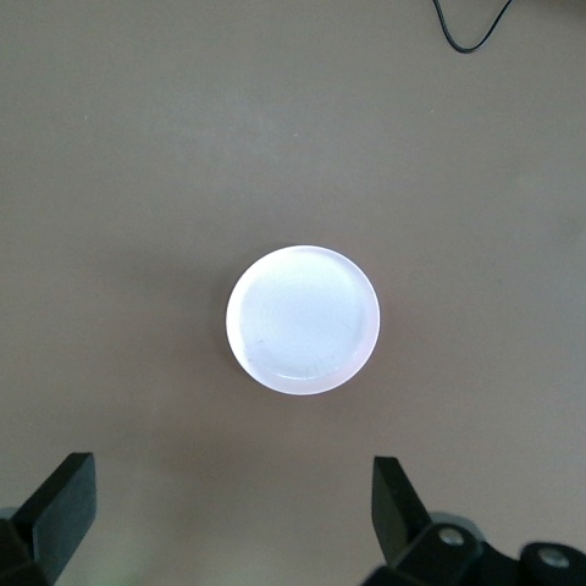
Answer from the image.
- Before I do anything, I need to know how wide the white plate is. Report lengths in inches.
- ~7.3 in
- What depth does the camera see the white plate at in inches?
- ~23.0 in
